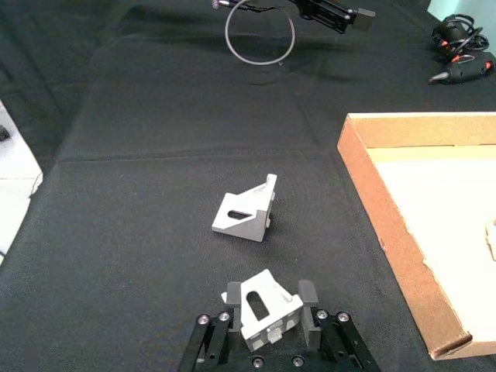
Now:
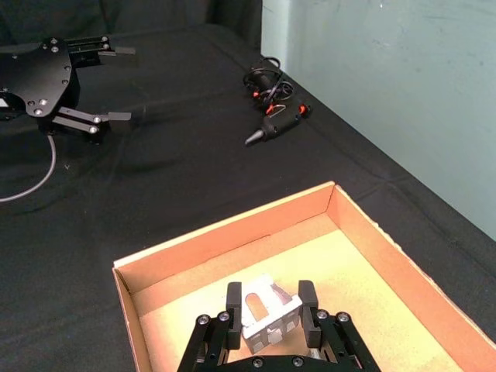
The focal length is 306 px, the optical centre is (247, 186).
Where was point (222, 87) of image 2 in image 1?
[402, 38]
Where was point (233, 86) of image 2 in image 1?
[413, 39]
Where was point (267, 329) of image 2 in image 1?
on the gripper
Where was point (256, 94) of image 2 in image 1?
[445, 43]
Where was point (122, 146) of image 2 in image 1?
[320, 61]
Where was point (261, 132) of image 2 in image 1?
[446, 74]
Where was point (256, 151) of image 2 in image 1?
[438, 90]
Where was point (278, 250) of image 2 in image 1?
[463, 158]
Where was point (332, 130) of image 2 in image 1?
out of view
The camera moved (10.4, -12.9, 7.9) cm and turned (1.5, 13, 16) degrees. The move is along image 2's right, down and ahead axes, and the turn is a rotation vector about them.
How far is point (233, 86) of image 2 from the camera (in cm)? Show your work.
Match in image 1: (413, 39)
Lens distortion: small
With the camera's turn undone = (413, 39) rotated by (-1.5, -13, -16) degrees = (291, 32)
Disparity in x = 291 - 233 = 58 px
Pixels from centre = 291 - 247 = 44 px
Depth = (focal length * move right - pixels from centre * move ahead) / disparity = (306 * 10.4 - 44 * 7.9) / 58 = (3182.4 - 347.6) / 58 = 2834.8 / 58 = 48.9 cm
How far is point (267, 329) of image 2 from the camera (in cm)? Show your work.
Match in image 1: it moves with the camera, so can't triangulate
Depth by eye ≈ 14.8 cm
